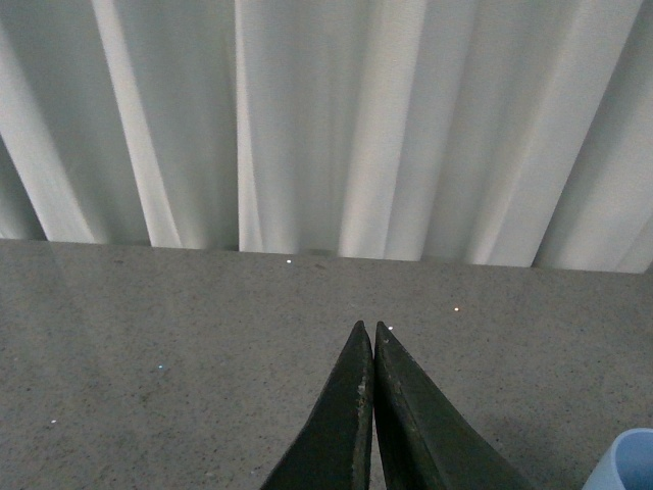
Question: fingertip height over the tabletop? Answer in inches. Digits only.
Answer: 10.5

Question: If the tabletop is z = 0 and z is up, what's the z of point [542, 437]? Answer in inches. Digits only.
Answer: 0.0

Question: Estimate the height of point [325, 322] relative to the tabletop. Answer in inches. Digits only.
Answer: 0.0

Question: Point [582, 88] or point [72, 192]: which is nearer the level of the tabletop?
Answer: point [72, 192]

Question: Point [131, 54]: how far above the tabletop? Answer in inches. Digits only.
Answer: 10.5

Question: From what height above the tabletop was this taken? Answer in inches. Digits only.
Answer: 13.4

